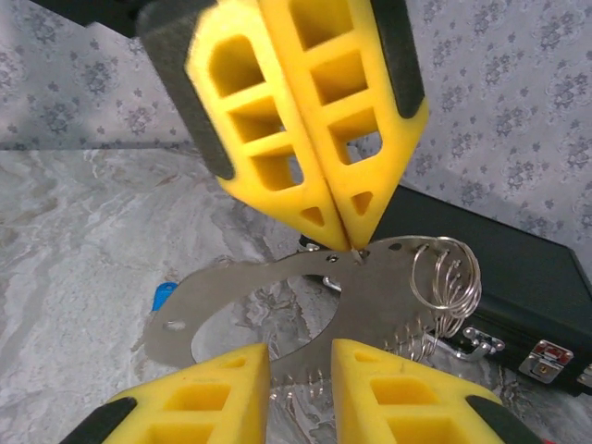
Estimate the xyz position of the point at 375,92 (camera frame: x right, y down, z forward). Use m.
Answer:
(0.016, -0.026, 0.072)

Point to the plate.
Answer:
(370,296)

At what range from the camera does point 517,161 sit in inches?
22.12

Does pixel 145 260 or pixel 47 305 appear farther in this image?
pixel 145 260

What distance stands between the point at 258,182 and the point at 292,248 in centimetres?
35.9

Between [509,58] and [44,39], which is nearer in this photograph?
[44,39]

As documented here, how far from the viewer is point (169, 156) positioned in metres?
0.585

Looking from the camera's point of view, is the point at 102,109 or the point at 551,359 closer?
the point at 551,359

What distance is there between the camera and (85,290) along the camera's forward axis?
0.321 meters

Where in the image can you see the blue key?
(164,296)

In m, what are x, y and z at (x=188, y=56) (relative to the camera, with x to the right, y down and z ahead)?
(-0.022, -0.033, 0.071)

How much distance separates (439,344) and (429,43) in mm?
572

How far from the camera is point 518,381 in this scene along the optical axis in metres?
0.334

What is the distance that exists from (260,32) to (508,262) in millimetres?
397

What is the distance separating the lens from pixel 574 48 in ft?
1.598

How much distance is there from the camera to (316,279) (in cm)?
39.4

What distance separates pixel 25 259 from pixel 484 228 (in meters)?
0.499

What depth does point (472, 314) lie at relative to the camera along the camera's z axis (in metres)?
0.324

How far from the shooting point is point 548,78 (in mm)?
517
